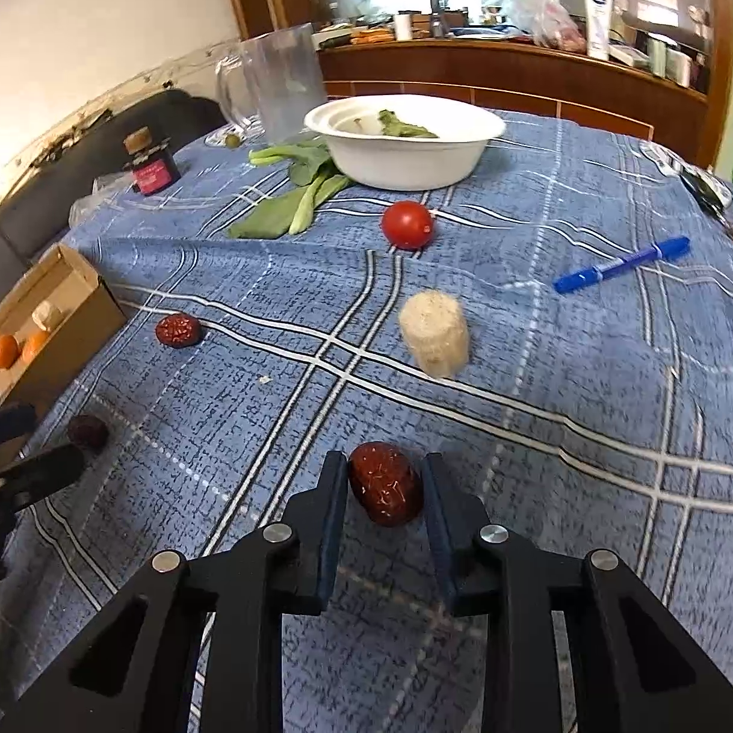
<question>Pushing a blind up over this picture from the bottom, which disappears first: the tomato @ column 408, row 225 or the red date?</question>
<answer>the red date</answer>
<question>Subtracting the camera distance of the tomato @ column 408, row 225 from that of the pale chunk, is the result negative or positive?</question>
<answer>negative</answer>
